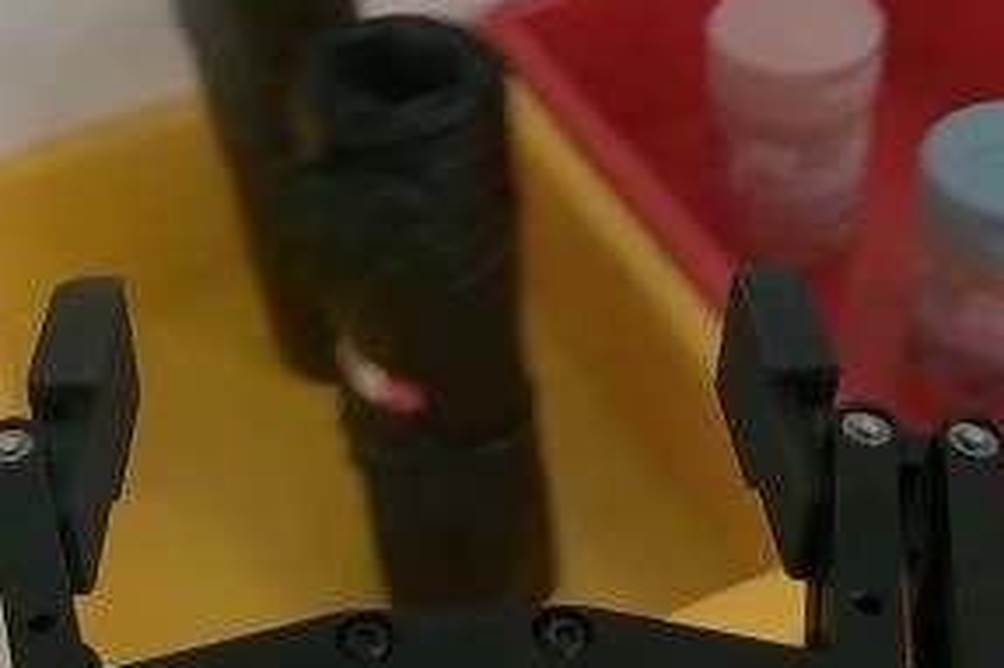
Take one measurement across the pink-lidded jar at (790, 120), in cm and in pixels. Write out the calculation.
Physical size ≈ 4.5 cm
Edges: (718, 120), (869, 120)
Apparent size = 869 - 718 = 151 px
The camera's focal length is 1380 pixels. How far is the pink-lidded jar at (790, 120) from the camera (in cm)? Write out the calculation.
Distance from the camera = focal length * physical size / apparent size = 1380 * 4.5 / 151 = 41.1 cm
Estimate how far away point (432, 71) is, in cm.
28.7
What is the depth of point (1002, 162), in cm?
36.0
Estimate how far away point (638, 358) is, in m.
0.383
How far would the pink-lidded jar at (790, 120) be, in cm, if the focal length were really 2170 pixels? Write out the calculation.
Distance from the camera = focal length * physical size / apparent size = 2170 * 4.5 / 151 = 64.7 cm
